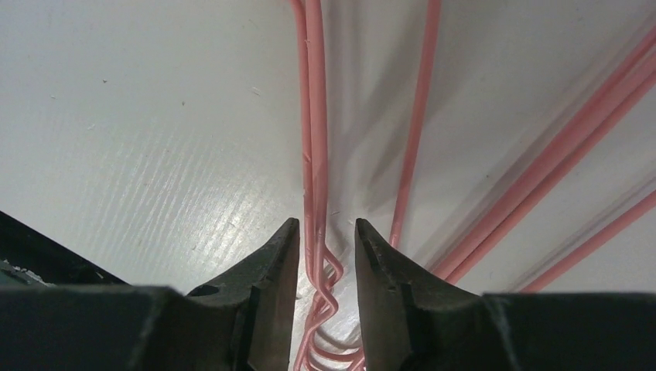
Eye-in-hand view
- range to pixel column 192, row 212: 0.176m
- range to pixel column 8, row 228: 0.210m
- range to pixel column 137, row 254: 0.199m
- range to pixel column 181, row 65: 0.139m
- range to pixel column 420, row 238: 0.158m
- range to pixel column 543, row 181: 0.135m
